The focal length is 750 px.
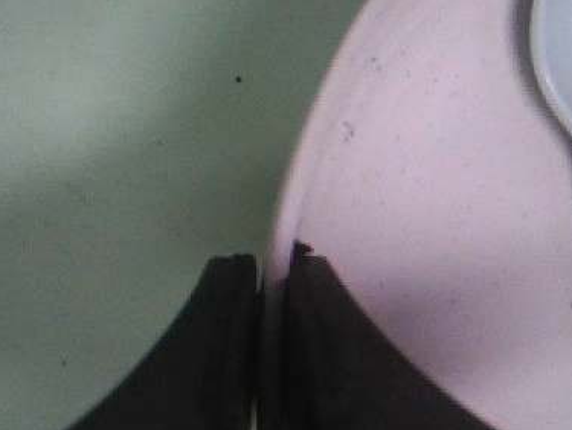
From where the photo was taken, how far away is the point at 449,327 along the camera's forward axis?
0.169 meters

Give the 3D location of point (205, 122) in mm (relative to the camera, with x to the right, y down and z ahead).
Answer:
(-22, -25, 199)

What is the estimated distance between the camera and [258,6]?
208 mm

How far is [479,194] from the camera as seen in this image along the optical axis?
172mm

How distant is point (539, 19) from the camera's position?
0.572ft

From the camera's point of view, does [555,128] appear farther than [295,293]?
Yes

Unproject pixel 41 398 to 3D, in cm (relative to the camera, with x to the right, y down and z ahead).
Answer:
(-5.6, 4.2, 17.8)

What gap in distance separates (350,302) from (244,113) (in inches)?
4.24

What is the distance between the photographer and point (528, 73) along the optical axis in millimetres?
178

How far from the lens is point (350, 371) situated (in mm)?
86

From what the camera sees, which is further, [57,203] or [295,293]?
[57,203]

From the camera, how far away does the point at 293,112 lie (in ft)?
0.684

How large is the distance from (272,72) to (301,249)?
0.314ft

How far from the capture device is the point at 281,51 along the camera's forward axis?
20.9 centimetres

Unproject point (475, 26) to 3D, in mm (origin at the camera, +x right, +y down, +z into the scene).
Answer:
(43, -43, 168)

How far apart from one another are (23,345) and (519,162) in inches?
4.86

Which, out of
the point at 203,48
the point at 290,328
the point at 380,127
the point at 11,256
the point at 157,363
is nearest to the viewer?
the point at 157,363

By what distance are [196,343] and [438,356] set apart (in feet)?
0.291

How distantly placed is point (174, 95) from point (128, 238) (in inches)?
1.56

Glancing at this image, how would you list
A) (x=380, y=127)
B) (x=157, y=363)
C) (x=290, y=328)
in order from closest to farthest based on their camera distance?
1. (x=157, y=363)
2. (x=290, y=328)
3. (x=380, y=127)

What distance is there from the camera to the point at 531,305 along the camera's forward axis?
0.182 m

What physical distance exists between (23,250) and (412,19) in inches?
4.12

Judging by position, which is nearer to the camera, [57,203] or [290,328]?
[290,328]
